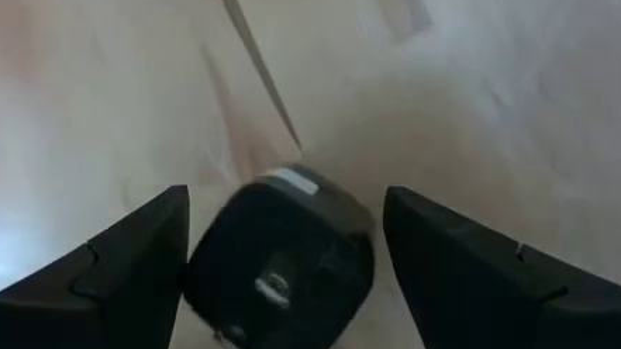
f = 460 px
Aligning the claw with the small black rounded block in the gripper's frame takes 4 mm left and 0 mm down.
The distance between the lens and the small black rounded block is 87 mm.
